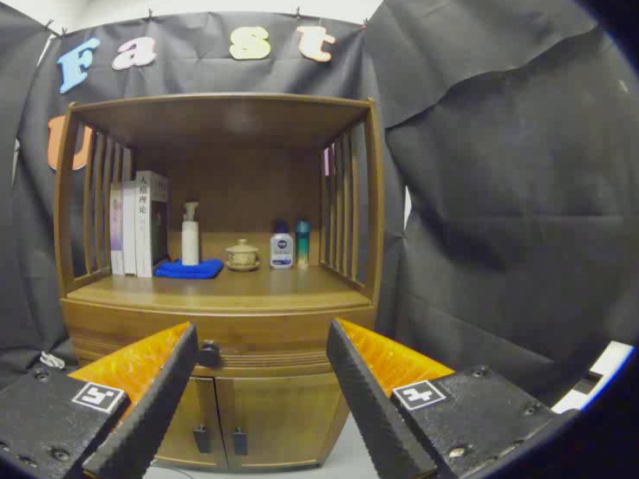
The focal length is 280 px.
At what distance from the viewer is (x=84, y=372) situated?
0.218ft

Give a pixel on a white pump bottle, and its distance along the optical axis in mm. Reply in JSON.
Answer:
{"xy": [190, 236], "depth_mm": 654}

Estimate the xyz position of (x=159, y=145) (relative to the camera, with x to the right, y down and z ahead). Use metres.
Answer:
(-0.410, -0.283, 0.604)

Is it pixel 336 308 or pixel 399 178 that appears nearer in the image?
pixel 336 308

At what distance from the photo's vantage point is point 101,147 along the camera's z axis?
0.443 m

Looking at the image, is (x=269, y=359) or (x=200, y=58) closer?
(x=269, y=359)

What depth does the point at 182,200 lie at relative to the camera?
0.682 metres

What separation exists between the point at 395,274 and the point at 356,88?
3.206 ft

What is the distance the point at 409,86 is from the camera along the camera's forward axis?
0.915 meters

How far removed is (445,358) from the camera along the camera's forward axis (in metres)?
0.841

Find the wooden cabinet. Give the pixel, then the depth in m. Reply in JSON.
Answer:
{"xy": [222, 315], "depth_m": 0.390}

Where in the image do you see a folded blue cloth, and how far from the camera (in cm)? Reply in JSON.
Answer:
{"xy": [189, 269], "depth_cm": 57.3}

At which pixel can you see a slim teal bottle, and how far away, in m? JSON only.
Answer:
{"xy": [302, 243], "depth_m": 0.761}

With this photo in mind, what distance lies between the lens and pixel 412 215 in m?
1.122

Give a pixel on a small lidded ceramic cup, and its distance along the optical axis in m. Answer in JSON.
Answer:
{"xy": [242, 255], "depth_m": 0.668}

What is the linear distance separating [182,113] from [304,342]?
0.511 m

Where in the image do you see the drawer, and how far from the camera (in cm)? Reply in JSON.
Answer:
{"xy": [256, 350], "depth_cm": 40.8}

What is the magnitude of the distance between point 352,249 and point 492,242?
0.467 m

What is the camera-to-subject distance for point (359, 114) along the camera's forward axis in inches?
18.87

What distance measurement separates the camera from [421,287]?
3.354 ft

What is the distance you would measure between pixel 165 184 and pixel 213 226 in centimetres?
18.8

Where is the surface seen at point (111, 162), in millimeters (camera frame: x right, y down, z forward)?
(-475, -200, 490)

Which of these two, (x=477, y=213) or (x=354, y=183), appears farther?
(x=477, y=213)
